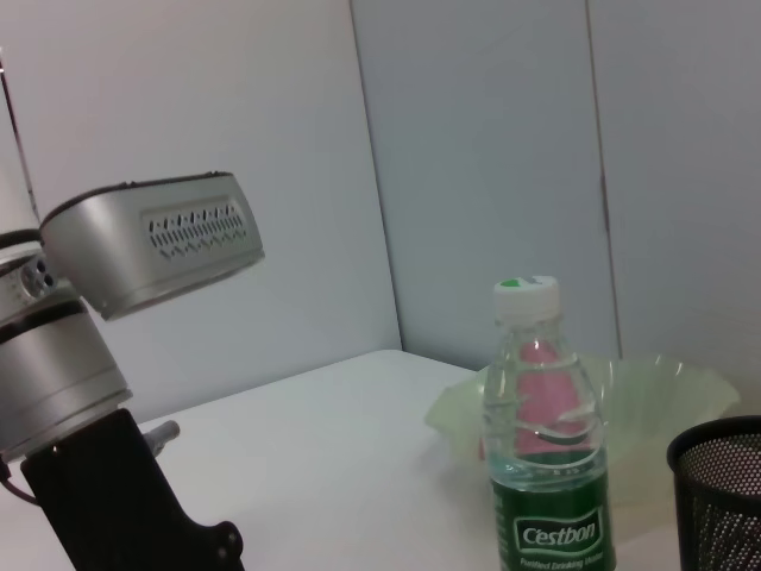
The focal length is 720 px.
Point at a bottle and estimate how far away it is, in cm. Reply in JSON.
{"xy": [542, 421], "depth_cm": 35.1}
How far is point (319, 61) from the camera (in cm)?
90.9
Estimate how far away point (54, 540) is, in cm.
56.8
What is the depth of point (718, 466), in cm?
34.1
